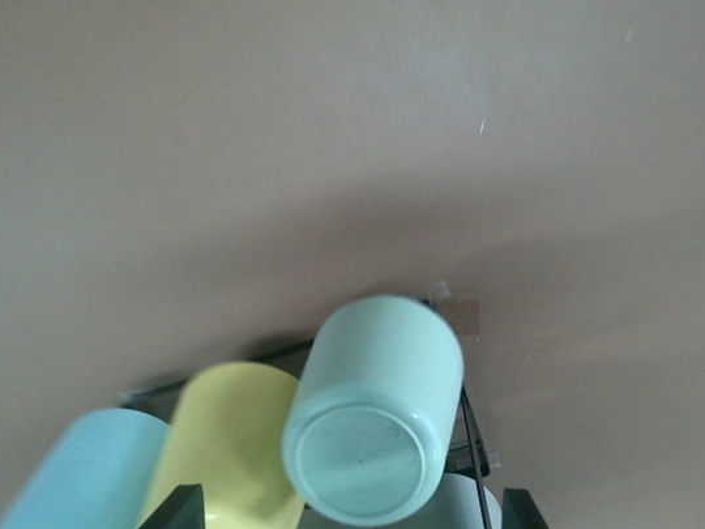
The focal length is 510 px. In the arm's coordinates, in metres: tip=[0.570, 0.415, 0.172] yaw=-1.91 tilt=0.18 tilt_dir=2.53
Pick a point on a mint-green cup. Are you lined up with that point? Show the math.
Mint-green cup: at (375, 405)
Spot straight below the gripper: (361, 475)
Error right in the image ≈ 0.005 m
Error up in the image ≈ 0.027 m
Image right, in the arm's axes = (cos(yaw), sin(yaw)) = (cos(-1.91), sin(-1.91)) = (-0.333, -0.943)
Image up, in the arm's axes = (-sin(yaw), cos(yaw)) = (0.943, -0.333)
Move = error right × image right + error up × image up = 0.005 × (-0.333, -0.943) + 0.027 × (0.943, -0.333) = (0.024, -0.014) m
Goal = tip + move = (0.570, 0.415) + (0.024, -0.014) = (0.594, 0.401) m
Length of the move = √(0.024² + (-0.014)²) = 0.028 m
Lined up (within 0.02 m)? 0.028 ≥ 0.02, so no
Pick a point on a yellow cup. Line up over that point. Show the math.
Yellow cup: at (223, 440)
Spot straight below the gripper: (361, 475)
Error right in the image ≈ -0.059 m
Error up in the image ≈ -0.004 m
Image right, in the arm's axes = (cos(yaw), sin(yaw)) = (cos(-1.91), sin(-1.91)) = (-0.333, -0.943)
Image up, in the arm's axes = (-sin(yaw), cos(yaw)) = (0.943, -0.333)
Move = error right × image right + error up × image up = -0.059 × (-0.333, -0.943) + (-0.004) × (0.943, -0.333) = (0.016, 0.057) m
Goal = tip + move = (0.570, 0.415) + (0.016, 0.057) = (0.586, 0.472) m
Length of the move = √(0.016² + 0.057²) = 0.059 m
Lined up before the move (within 0.02 m)? 0.059 ≥ 0.02, so no
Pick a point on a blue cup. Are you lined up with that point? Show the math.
Blue cup: at (81, 502)
Spot straight below the gripper: (361, 475)
Error right in the image ≈ -0.125 m
Error up in the image ≈ -0.036 m
Image right, in the arm's axes = (cos(yaw), sin(yaw)) = (cos(-1.91), sin(-1.91)) = (-0.333, -0.943)
Image up, in the arm's axes = (-sin(yaw), cos(yaw)) = (0.943, -0.333)
Move = error right × image right + error up × image up = -0.125 × (-0.333, -0.943) + (-0.036) × (0.943, -0.333) = (0.008, 0.130) m
Goal = tip + move = (0.570, 0.415) + (0.008, 0.130) = (0.578, 0.545) m
Length of the move = √(0.008² + 0.130²) = 0.130 m
Lined up (within 0.02 m)? 0.130 ≥ 0.02, so no
